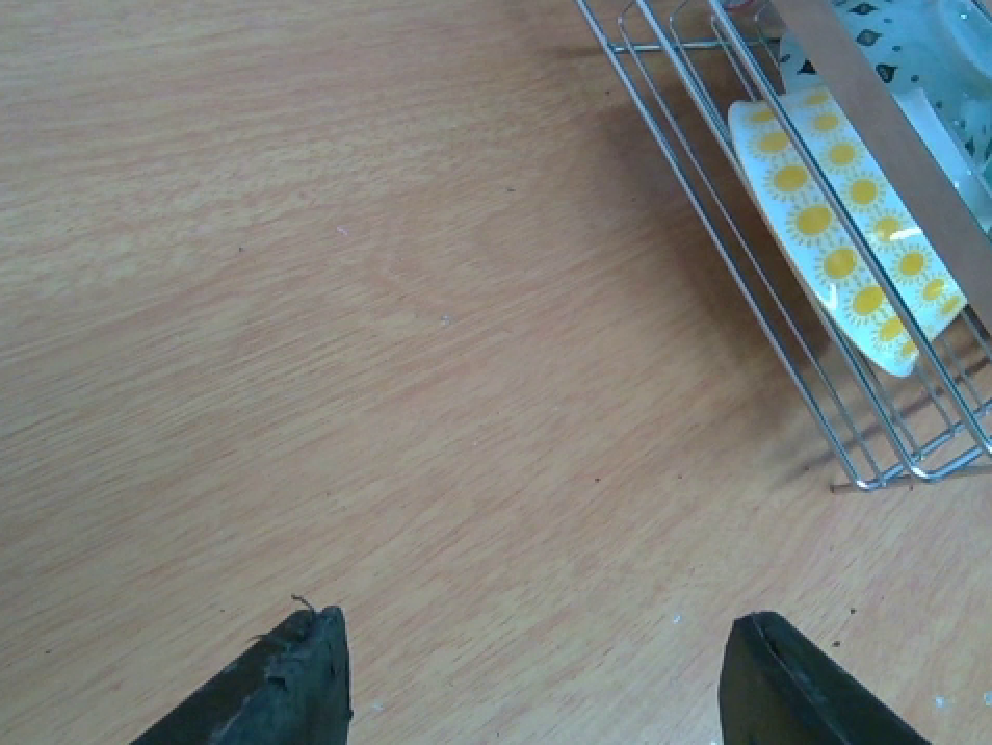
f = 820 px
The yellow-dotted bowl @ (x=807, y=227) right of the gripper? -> Yes
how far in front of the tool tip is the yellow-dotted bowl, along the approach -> 18.8 cm
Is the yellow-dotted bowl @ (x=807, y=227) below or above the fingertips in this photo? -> Above
